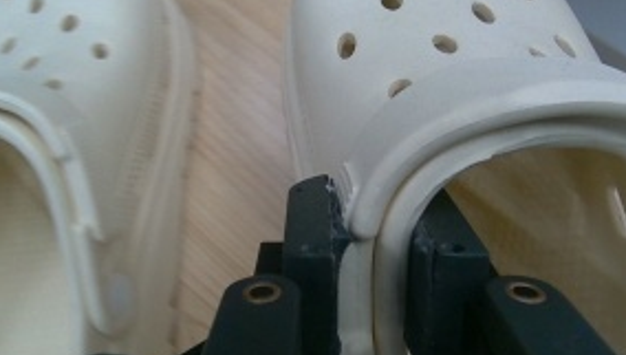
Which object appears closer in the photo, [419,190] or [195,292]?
[419,190]

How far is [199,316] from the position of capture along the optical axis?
0.215 meters

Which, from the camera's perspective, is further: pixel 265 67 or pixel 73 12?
pixel 265 67

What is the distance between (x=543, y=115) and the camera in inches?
3.14

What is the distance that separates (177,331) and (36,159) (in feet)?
0.344

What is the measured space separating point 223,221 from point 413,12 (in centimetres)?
13.6

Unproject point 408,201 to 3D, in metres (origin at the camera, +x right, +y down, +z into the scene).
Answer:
(0.017, 0.004, 0.084)

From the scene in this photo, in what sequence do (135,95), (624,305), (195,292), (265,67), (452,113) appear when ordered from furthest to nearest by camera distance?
(265,67)
(195,292)
(135,95)
(624,305)
(452,113)

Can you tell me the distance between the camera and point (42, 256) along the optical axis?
216mm

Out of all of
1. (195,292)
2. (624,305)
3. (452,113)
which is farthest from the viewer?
(195,292)

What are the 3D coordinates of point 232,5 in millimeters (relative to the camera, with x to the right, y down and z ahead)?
(-46, -99, 277)

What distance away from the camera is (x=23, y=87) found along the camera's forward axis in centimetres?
14.9

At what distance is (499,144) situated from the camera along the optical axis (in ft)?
0.269

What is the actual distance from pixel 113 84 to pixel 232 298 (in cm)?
14.7

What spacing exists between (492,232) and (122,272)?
5.31 inches

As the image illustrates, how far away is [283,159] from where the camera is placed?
239 millimetres

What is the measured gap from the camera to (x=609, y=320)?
0.482 feet

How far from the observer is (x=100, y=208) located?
0.502 feet

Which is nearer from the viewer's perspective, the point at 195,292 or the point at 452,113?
the point at 452,113

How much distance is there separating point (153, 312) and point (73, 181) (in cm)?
7.7

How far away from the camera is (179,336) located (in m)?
0.212

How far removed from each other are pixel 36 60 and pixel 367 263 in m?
0.166

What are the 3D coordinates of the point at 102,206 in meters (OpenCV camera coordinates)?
(-0.067, 0.009, 0.154)
